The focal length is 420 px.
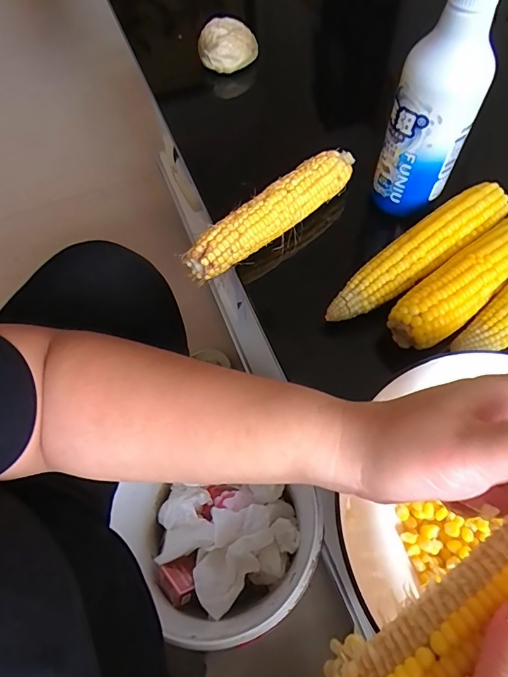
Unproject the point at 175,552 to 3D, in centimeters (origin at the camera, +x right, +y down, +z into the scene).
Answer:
(-11.4, 31.0, 60.8)

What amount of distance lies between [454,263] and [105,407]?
0.29m

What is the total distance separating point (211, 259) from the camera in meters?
0.37

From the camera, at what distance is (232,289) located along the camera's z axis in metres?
0.73

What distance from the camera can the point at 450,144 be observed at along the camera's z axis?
0.35 metres

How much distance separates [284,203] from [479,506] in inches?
11.45

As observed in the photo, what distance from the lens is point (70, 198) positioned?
115.9cm

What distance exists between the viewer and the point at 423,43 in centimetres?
31.6

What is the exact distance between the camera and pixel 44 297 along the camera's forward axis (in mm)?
437

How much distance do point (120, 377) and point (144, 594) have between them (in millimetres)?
217

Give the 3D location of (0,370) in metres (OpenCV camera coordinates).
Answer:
(-0.140, 0.018, 0.233)

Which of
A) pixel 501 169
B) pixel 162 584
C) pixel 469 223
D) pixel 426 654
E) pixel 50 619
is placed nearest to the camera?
pixel 426 654

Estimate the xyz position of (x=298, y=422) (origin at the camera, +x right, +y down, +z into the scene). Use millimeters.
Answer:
(22, 41, 206)

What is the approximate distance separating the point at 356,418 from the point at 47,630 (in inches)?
6.94

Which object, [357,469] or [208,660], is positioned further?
[208,660]

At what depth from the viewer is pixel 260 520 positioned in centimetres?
61.7

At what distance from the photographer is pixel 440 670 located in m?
0.16

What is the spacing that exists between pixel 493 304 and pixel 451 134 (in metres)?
0.14

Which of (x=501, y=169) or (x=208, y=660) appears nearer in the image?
(x=208, y=660)

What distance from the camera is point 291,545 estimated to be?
0.62 meters

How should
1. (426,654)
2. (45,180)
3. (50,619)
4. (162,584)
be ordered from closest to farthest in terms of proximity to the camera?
(426,654), (50,619), (162,584), (45,180)

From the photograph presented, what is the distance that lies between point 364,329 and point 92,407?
0.23 meters

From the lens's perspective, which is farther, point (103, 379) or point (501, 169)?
point (501, 169)
